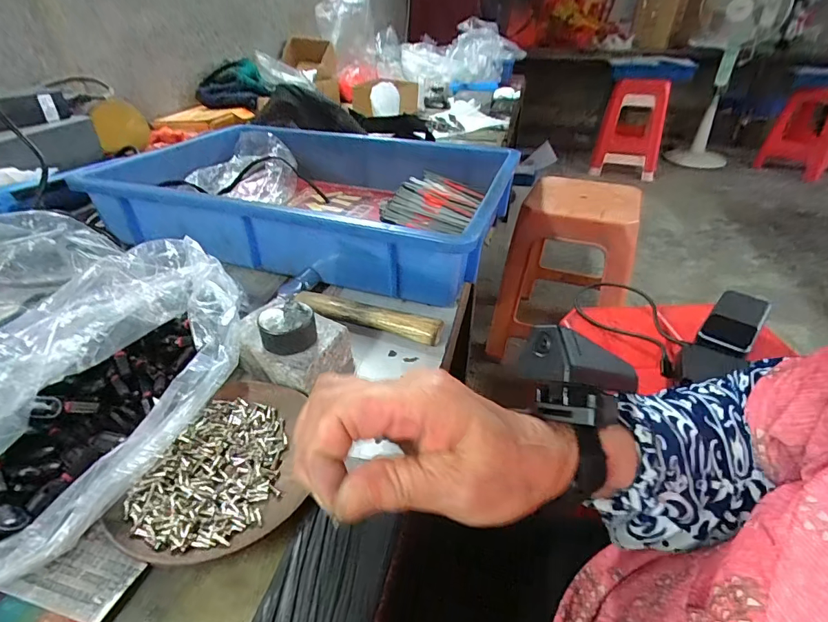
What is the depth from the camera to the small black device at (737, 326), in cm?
54.3
